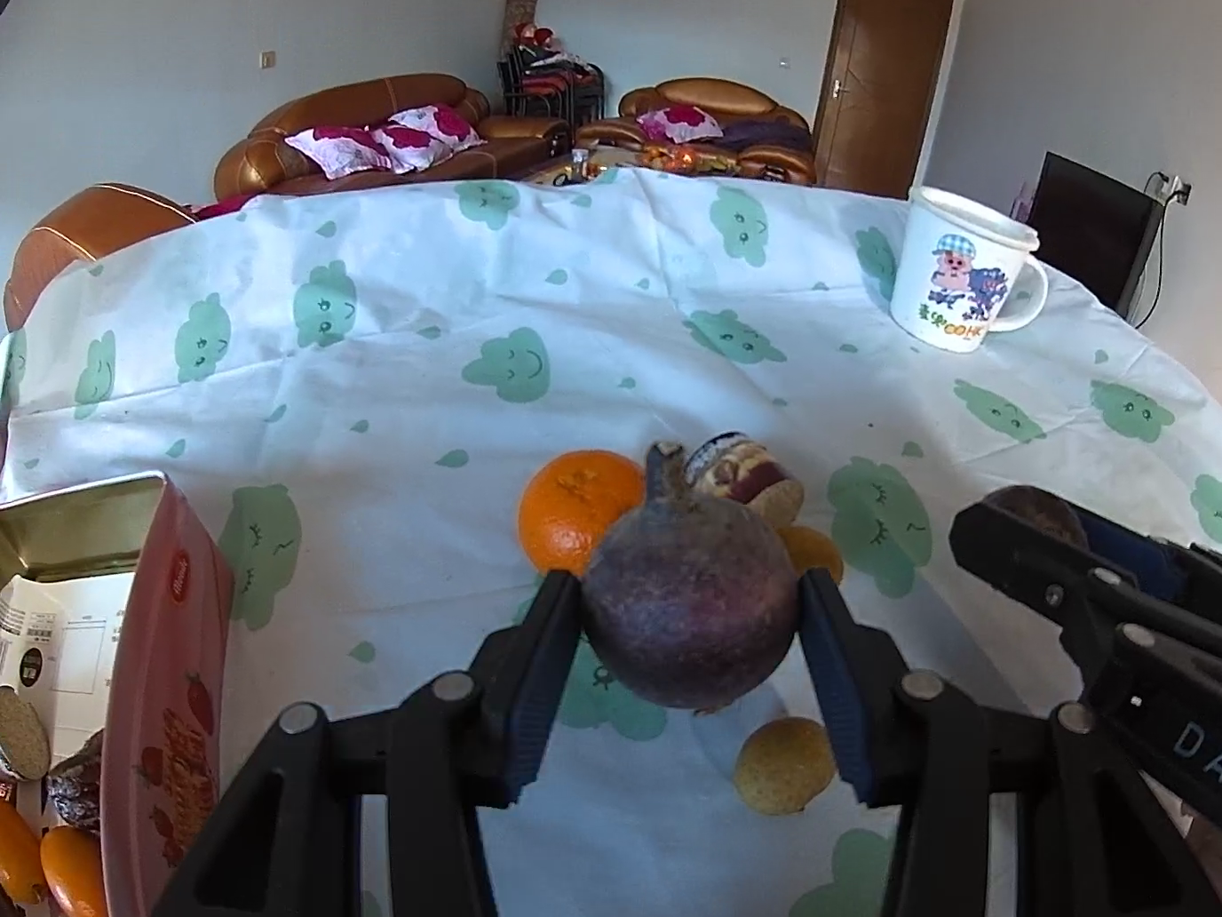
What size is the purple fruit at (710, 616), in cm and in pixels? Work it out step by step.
True size ≈ 4.4 cm
Edge pixels: (611, 528), (771, 671)
Apparent size = √((771 - 611)² + (671 - 528)²) = 215 px
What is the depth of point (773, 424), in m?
0.241
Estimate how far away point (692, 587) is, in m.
0.097
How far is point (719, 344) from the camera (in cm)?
29.8
